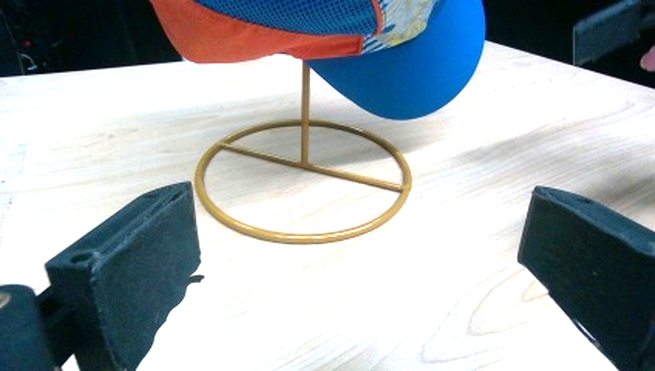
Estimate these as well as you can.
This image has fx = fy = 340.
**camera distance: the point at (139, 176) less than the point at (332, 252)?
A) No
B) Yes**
A

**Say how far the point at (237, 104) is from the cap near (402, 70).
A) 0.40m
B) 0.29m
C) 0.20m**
C

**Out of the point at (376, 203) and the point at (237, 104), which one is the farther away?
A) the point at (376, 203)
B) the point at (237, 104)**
B

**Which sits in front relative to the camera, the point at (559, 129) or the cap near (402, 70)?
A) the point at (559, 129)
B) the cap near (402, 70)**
B

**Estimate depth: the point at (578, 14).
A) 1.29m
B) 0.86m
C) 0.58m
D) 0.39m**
A

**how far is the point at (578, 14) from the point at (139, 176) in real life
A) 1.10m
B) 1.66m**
B

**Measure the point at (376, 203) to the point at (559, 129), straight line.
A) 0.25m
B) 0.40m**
A

